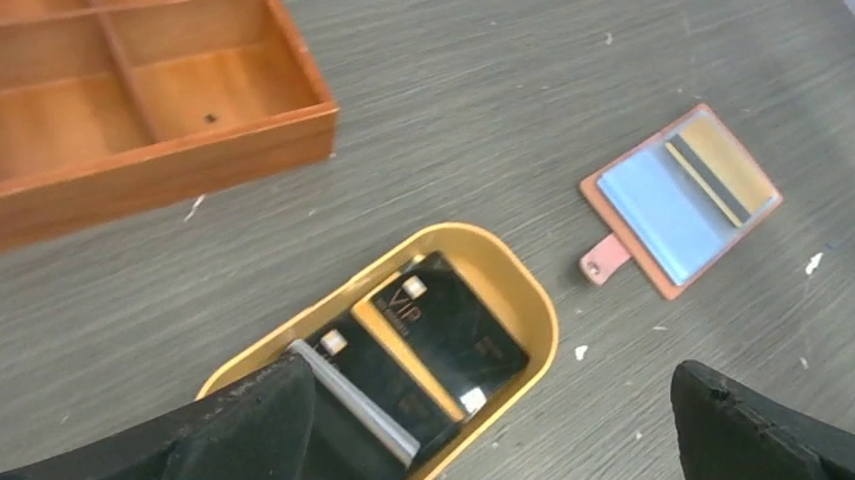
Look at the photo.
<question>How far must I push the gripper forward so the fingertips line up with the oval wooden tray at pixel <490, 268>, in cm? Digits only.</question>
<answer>15.6</answer>
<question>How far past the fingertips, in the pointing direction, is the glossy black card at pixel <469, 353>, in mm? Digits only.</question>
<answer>113</answer>
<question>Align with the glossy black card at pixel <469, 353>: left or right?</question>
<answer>left</answer>
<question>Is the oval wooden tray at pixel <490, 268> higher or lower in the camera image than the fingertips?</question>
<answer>higher</answer>
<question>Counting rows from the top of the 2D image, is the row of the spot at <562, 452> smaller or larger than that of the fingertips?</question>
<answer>larger</answer>
